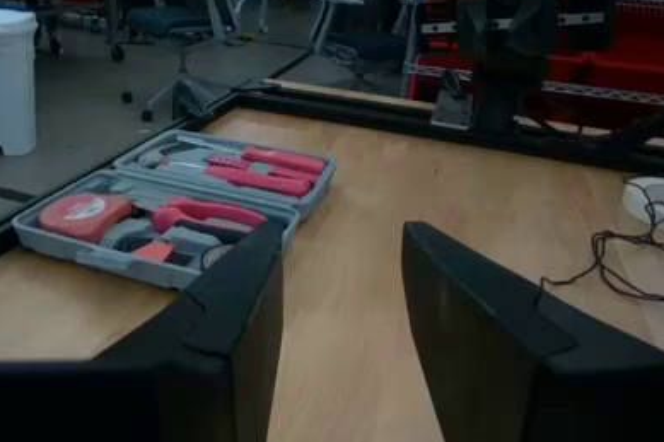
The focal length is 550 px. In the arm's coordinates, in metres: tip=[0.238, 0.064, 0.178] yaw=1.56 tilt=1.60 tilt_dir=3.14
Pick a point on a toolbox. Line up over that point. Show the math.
Toolbox: at (145, 222)
Where the gripper would land: below the image
Gap right in the image ≈ -0.123 m
Gap up in the image ≈ 0.310 m
Image right, in the arm's axes = (cos(yaw), sin(yaw)) = (cos(1.56), sin(1.56)) = (0.011, 1.000)
Image up, in the arm's axes = (-sin(yaw), cos(yaw)) = (-1.000, 0.011)
Move = gap right × image right + gap up × image up = -0.123 × (0.011, 1.000) + 0.310 × (-1.000, 0.011) = (-0.311, -0.120) m
New position = tip + move = (0.238, 0.064) + (-0.311, -0.120) = (-0.073, -0.056) m
Distance to move = √((-0.311)² + (-0.120)²) = 0.333 m
Already lined up (within 0.02 m)? 0.333 ≥ 0.02, so no
